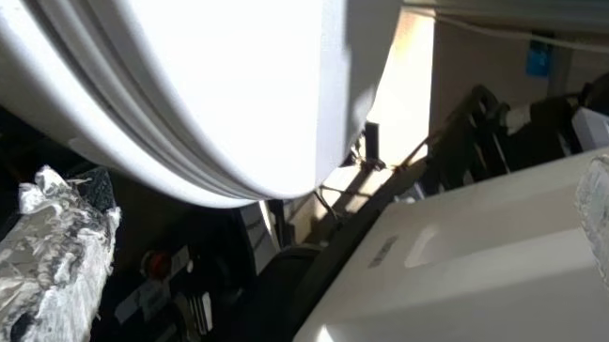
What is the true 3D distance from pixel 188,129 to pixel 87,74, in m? 0.04 metres
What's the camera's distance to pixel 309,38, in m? 0.28 metres
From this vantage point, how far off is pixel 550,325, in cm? 31 centimetres
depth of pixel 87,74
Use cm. 20 centimetres
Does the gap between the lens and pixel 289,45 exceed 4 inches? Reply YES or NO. YES
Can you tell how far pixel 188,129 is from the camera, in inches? 8 inches
